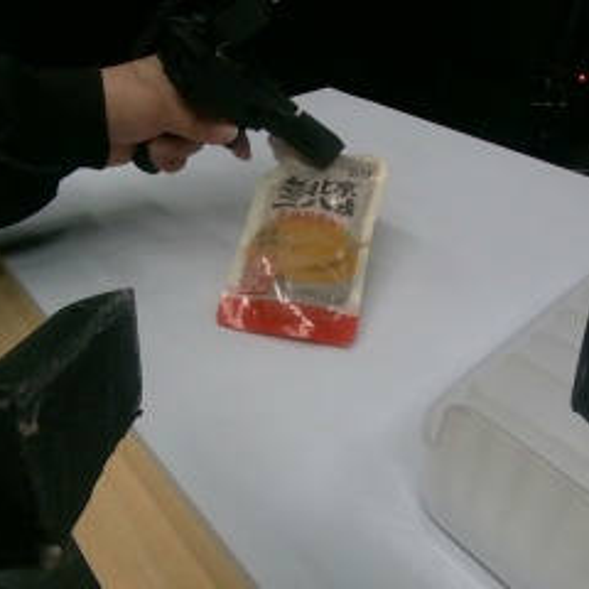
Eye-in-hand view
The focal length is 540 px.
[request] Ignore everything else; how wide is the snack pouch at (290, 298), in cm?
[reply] 8.9 centimeters.
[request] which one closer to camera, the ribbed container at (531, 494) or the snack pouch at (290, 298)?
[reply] The ribbed container.
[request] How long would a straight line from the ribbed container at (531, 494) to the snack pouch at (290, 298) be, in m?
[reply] 0.203 meters.
